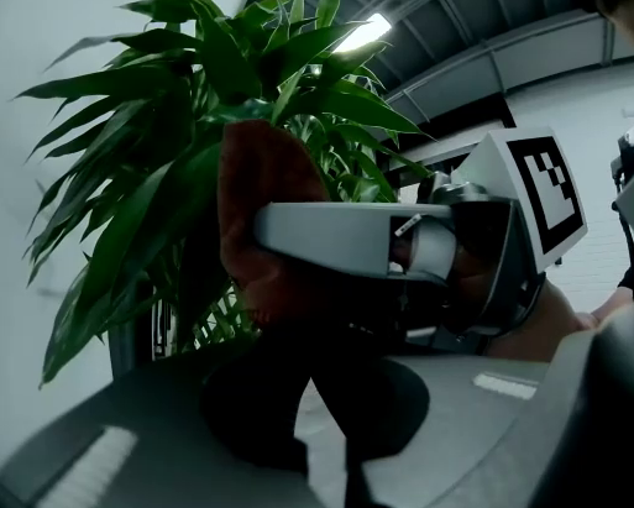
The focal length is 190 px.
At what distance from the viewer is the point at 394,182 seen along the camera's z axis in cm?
270.7

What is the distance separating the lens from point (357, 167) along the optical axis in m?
0.40

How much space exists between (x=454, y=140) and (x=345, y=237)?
2845mm

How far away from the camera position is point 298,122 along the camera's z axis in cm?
29.4

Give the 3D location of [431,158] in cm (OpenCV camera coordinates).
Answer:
(153.2, -122.0, 205.4)

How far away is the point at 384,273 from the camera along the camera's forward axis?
9.6 centimetres

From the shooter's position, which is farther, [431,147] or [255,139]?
[431,147]

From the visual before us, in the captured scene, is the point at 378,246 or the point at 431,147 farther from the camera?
the point at 431,147

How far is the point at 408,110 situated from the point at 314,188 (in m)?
2.41

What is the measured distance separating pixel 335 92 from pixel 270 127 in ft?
0.48

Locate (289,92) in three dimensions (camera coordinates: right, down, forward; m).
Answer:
(-0.035, -0.217, 0.195)

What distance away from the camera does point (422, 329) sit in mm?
112

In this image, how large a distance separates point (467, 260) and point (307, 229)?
0.10 m

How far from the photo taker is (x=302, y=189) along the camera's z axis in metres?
0.12

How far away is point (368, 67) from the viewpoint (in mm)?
1417

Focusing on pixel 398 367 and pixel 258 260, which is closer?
pixel 398 367

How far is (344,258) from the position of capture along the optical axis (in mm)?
100

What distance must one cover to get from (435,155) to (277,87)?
2643mm

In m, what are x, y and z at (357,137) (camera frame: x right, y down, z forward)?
(0.060, -0.167, 0.236)

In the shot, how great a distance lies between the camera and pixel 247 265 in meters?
0.12

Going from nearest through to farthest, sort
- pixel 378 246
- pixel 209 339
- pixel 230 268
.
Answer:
1. pixel 378 246
2. pixel 230 268
3. pixel 209 339

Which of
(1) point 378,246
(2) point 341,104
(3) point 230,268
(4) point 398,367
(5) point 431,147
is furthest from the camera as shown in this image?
(5) point 431,147

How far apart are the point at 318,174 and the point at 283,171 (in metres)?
0.02
